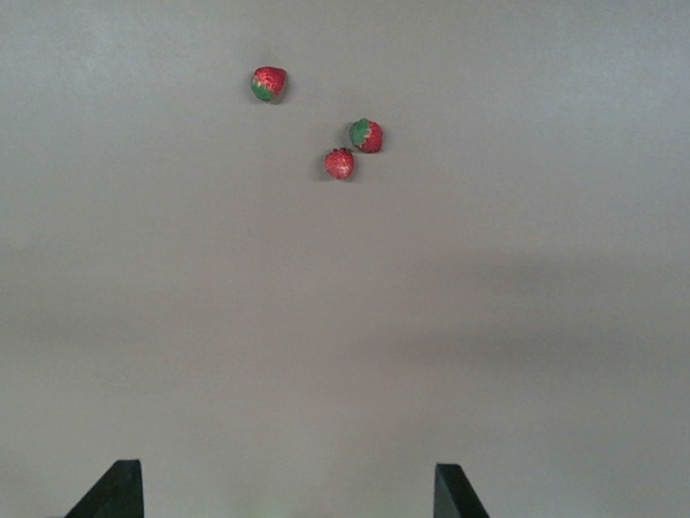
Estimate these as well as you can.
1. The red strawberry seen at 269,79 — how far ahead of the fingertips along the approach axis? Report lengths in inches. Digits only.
14.0
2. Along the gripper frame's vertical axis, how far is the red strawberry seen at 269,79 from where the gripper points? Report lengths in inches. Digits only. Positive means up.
9.1
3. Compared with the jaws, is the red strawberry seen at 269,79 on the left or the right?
left
